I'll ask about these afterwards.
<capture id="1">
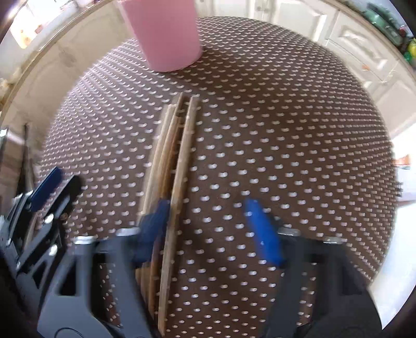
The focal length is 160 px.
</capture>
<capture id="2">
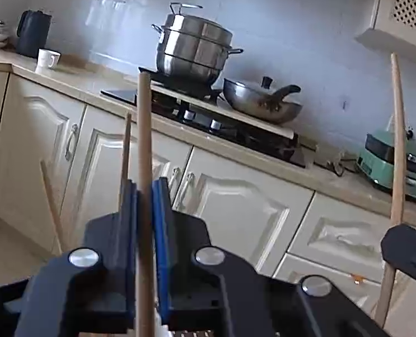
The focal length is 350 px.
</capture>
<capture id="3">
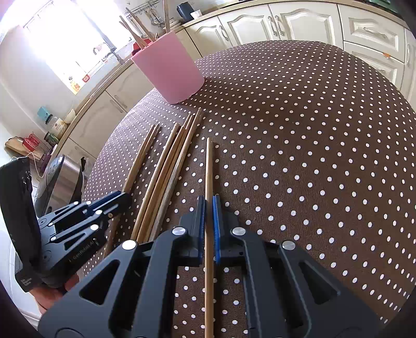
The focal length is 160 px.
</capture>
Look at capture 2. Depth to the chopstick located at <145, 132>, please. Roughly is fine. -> 14 centimeters, roughly.
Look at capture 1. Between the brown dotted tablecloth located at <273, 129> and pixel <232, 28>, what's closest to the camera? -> The brown dotted tablecloth located at <273, 129> is the nearer one.
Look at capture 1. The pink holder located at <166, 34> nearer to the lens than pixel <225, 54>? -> yes
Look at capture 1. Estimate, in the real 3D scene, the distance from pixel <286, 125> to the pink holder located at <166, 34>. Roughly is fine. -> 16 centimeters or so.
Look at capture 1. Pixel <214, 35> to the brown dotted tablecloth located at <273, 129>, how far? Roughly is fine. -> 19 centimeters
